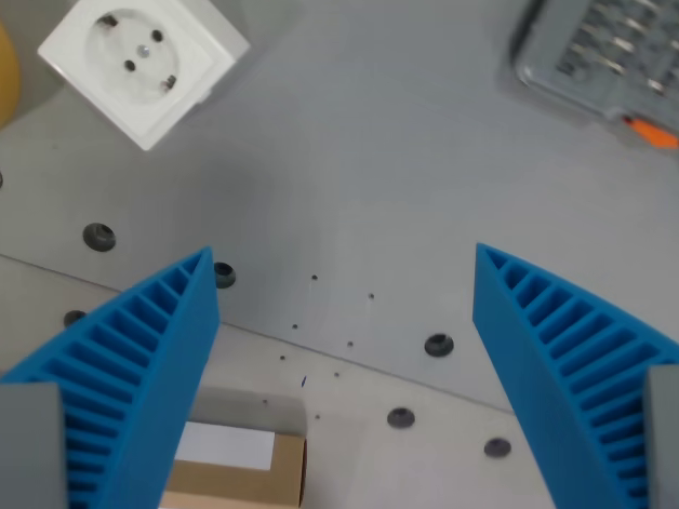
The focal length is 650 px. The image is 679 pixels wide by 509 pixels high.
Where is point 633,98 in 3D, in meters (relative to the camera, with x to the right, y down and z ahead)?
(0.143, -0.076, 0.321)

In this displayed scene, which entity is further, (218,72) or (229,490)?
(229,490)

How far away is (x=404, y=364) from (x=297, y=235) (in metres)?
0.111

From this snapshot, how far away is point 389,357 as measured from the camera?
16.10 inches

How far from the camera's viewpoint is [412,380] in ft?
1.368

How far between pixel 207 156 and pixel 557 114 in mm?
186

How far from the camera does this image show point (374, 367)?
1.352 ft

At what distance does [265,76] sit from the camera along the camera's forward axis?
13.13 inches

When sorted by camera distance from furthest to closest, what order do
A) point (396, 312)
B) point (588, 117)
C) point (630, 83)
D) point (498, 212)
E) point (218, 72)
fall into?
1. point (396, 312)
2. point (498, 212)
3. point (588, 117)
4. point (630, 83)
5. point (218, 72)

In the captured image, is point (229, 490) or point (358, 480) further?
point (358, 480)

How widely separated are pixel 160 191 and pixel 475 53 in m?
0.182

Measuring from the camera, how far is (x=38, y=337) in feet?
1.318

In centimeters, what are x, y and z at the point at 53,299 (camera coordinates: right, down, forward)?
(-16.9, 2.7, 39.0)

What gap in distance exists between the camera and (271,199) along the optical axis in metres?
0.363

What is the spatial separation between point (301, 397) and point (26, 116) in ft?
0.748

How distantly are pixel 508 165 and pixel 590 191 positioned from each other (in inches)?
1.92

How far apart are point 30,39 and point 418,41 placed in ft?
0.627

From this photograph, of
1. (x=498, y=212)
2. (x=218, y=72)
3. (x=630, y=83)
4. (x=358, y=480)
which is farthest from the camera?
(x=358, y=480)

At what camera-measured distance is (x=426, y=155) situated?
351 millimetres

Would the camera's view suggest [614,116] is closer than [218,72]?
No

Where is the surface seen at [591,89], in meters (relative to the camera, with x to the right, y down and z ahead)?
(0.123, -0.081, 0.321)

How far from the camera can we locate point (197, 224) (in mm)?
370

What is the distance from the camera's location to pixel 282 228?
0.370 meters
